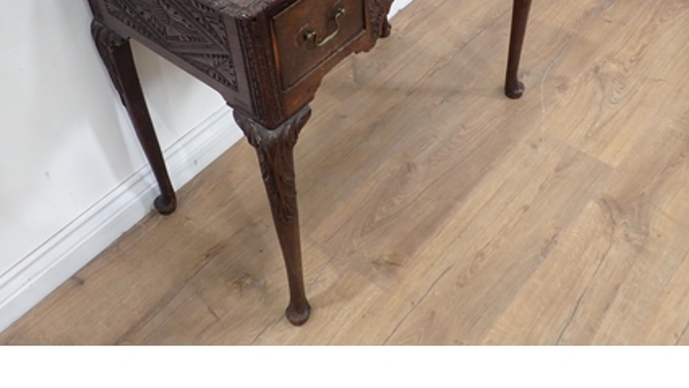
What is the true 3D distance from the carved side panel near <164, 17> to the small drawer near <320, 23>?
27 centimetres
